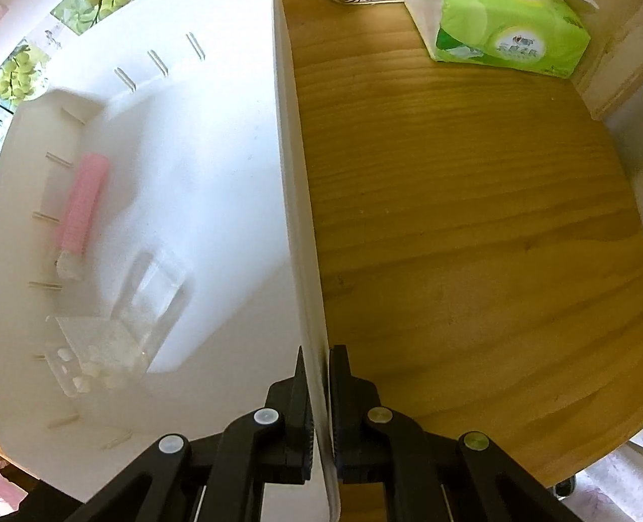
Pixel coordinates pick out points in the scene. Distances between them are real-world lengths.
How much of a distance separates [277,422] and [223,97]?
0.695ft

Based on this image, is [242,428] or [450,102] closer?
[242,428]

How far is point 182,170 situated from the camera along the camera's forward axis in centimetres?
19.0

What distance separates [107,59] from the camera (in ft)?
0.557

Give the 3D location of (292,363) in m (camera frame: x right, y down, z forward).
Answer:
(-0.016, 0.055, 0.161)

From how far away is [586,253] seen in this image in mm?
142

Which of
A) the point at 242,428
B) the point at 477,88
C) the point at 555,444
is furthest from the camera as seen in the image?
the point at 477,88

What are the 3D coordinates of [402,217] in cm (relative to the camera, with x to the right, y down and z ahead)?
(4.4, -2.4, 16.3)

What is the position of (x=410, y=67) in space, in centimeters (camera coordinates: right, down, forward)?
(6.2, -13.7, 18.2)

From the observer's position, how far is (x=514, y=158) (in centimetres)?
16.0

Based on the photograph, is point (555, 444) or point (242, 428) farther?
point (555, 444)

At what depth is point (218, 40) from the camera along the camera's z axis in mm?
188

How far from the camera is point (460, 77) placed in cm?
17.5

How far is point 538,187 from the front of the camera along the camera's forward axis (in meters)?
0.154

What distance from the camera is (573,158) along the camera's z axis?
0.154 m

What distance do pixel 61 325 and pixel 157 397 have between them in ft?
0.372

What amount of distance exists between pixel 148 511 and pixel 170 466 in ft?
0.050

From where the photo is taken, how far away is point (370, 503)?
134mm

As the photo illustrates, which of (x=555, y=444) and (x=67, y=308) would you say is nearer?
(x=555, y=444)

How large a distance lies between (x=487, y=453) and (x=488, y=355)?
0.316ft

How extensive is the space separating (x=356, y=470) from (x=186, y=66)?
28.7 cm

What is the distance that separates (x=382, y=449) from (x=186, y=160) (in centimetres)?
20.2

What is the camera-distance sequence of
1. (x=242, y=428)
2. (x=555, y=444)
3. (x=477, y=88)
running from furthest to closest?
(x=477, y=88), (x=555, y=444), (x=242, y=428)
